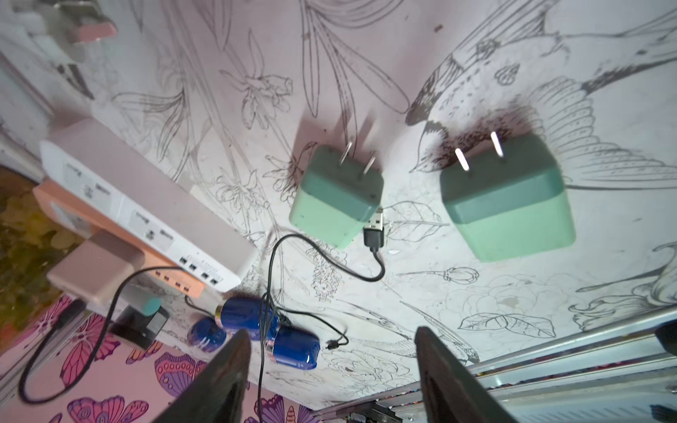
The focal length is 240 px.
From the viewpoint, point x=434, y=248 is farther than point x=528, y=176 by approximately 7 cm.
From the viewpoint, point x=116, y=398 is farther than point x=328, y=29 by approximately 53 cm.
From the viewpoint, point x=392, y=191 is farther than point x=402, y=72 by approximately 4 cm.
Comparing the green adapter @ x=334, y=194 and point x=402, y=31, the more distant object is the green adapter @ x=334, y=194.
